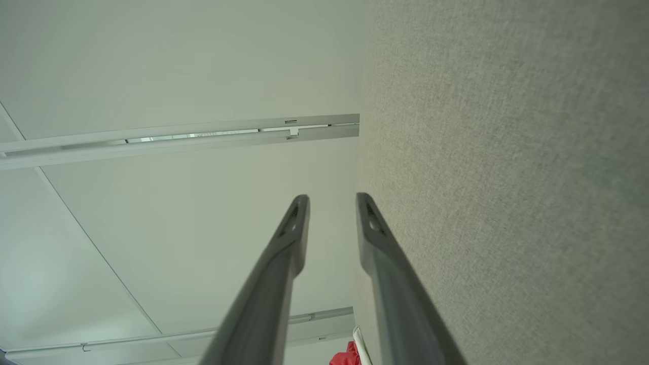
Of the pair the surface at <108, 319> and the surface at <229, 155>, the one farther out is the surface at <108, 319>.
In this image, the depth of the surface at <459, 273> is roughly 19.8cm.
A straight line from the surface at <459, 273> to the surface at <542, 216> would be 8.8cm long.
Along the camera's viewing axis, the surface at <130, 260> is 92.3cm out.
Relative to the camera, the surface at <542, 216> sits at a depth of 12.9cm.
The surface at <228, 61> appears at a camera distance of 65.1cm.
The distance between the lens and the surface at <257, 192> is 85.7cm.
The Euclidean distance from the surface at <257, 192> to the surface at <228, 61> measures 41.3cm.
